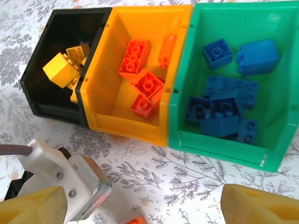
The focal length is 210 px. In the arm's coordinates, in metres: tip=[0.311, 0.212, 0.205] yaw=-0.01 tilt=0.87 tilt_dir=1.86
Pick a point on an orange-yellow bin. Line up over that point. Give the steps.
Orange-yellow bin: at (129, 130)
Spot straight below the gripper: (191, 197)
Offset right in the image ~ -0.068 m
Offset up in the image ~ 0.085 m
Image right, in the arm's axes = (cos(yaw), sin(yaw)) = (cos(-0.01), sin(-0.01)) = (1.000, -0.010)
Image up, in the arm's axes = (-sin(yaw), cos(yaw)) = (0.010, 1.000)
Move = offset right * image right + offset up * image up = -0.068 * (1.000, -0.010) + 0.085 * (0.010, 1.000) = (-0.067, 0.086) m
New position = tip + move = (0.311, 0.212) + (-0.067, 0.086) = (0.244, 0.298) m
Length of the move = sqrt((-0.067)**2 + 0.086**2) = 0.109 m
Lined up already (within 0.02 m)? 0.109 >= 0.02, so no
